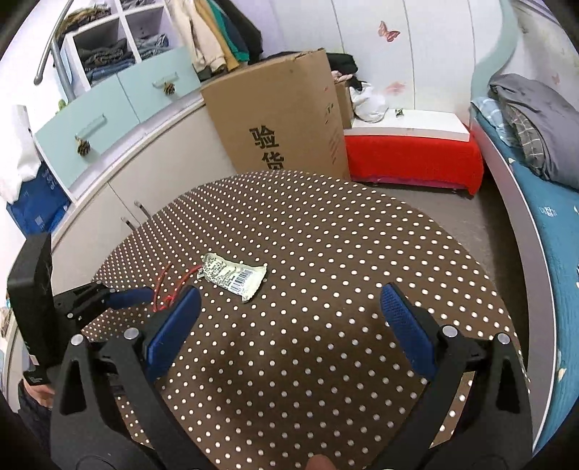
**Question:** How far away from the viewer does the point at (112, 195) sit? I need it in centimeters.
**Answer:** 52.5

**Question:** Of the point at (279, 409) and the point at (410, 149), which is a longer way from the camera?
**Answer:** point at (410, 149)

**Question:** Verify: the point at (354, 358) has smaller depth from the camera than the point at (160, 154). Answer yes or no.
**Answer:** Yes

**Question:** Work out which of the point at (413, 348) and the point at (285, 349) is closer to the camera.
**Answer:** point at (413, 348)

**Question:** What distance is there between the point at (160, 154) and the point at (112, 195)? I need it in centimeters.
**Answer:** 23.0

